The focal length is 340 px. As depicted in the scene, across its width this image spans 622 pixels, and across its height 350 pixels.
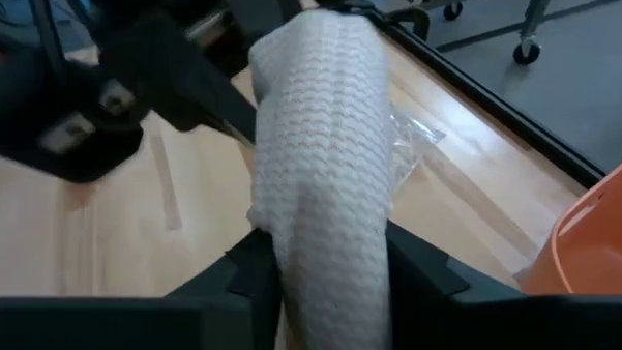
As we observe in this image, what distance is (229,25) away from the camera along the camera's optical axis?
0.15 meters

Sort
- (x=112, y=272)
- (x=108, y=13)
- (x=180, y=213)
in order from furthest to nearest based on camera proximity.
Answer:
(x=180, y=213) → (x=112, y=272) → (x=108, y=13)

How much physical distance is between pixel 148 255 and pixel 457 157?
0.38m

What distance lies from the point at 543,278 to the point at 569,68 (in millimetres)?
2046

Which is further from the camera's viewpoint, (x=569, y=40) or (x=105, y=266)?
(x=569, y=40)

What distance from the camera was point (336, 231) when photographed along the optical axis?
77 millimetres

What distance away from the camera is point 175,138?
0.47 metres

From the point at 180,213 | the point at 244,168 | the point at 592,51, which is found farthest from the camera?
the point at 592,51

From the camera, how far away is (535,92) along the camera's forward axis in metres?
1.64

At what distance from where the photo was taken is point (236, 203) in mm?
395

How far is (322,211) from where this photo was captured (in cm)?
7.9

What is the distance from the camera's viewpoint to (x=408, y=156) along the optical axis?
42.9cm

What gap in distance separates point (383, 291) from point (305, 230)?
0.02 meters

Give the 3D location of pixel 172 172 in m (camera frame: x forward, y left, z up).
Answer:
(0.431, 0.180, 0.004)

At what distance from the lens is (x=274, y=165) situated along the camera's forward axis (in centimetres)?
8.7

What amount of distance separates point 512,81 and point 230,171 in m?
1.77

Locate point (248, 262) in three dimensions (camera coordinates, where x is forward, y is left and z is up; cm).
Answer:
(7.1, 1.3, -1.9)

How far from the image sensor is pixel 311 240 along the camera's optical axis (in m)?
0.08

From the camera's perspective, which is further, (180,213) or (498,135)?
(498,135)

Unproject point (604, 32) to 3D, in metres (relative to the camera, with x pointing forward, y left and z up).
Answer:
(1.956, -1.705, 0.825)

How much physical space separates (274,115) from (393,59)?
1.758 feet

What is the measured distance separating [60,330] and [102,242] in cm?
39.8

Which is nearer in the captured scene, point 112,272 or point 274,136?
point 274,136
